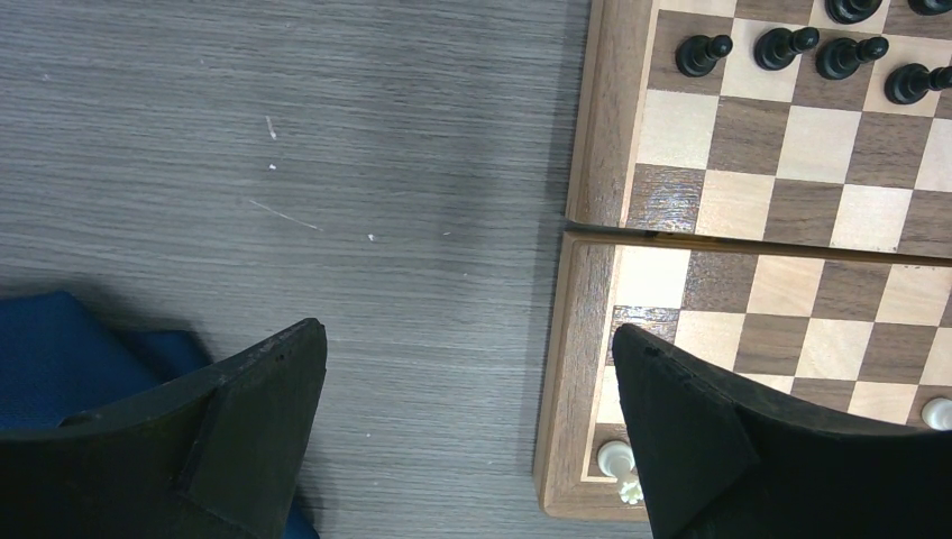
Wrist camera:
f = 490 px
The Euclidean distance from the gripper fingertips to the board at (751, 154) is 0.147 m.
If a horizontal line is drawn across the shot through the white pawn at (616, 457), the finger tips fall above it.
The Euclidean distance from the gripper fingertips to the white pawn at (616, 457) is 0.126 m.
